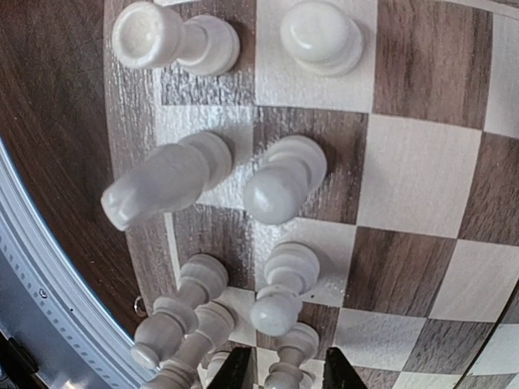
tool-frame move to the white pawn seen at x=292, y=170:
Right by 0.0in, up by 2.8in and back by 0.3in
